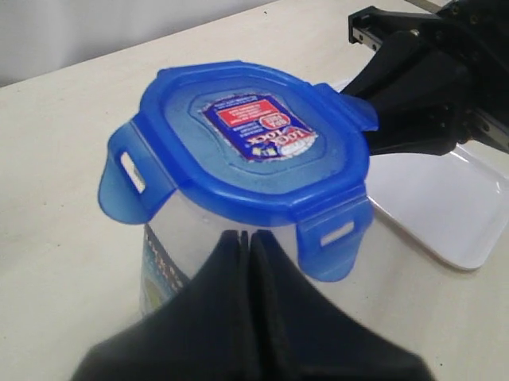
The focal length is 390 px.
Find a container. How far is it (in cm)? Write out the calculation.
Location: (239, 146)
Opposite edges: (98, 199), (368, 156)
Size in pixels = √((368 − 98)² + (199 − 156)²) = 273 px
Actual size ≈ 9.6 cm
Distance from the camera = focal length × actual size / size in pixels = 390 × 9.6 / 273 = 13.7 cm
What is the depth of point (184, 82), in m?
0.154
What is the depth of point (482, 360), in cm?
29.5
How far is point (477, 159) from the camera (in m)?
0.482
